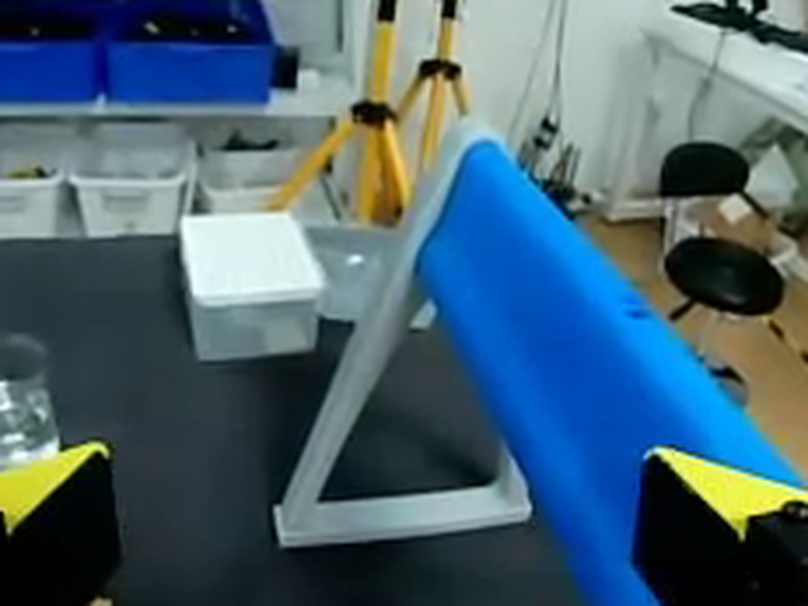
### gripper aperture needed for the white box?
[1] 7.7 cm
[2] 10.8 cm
[2] 10.8 cm

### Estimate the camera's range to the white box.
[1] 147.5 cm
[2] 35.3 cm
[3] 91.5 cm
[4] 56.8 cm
[4] 56.8 cm

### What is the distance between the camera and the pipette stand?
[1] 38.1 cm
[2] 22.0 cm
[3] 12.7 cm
[2] 22.0 cm

